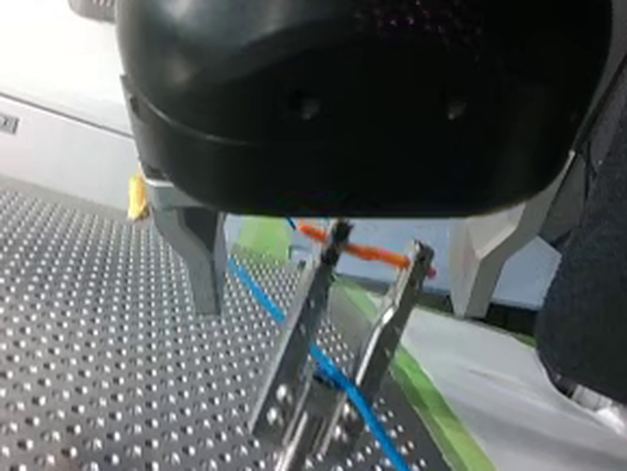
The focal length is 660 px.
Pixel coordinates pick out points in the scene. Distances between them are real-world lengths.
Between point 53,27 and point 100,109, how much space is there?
0.538ft

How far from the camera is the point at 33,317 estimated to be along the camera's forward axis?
430 millimetres

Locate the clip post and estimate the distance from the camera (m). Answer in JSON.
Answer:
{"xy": [300, 346], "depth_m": 0.172}

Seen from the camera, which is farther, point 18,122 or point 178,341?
point 18,122

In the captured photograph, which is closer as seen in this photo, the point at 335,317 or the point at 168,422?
the point at 168,422

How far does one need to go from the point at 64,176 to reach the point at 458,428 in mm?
929

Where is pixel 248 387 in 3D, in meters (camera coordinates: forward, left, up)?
(0.448, 0.045, -0.104)

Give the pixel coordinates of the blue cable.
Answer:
(348, 383)

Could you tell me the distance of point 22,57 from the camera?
1178 millimetres

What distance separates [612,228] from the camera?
2.655ft

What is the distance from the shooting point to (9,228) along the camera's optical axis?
578 millimetres

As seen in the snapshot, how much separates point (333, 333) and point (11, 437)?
1.183 feet

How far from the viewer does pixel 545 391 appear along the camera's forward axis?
0.768 m

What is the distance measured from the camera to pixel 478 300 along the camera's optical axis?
0.164 metres

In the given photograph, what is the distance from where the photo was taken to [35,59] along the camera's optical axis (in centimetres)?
118.2

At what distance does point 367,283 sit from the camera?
0.881 m

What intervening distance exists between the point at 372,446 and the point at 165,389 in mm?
139

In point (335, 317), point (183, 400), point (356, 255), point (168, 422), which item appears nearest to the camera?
point (356, 255)

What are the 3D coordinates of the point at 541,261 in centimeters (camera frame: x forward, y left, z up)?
(116.5, -39.7, -4.6)
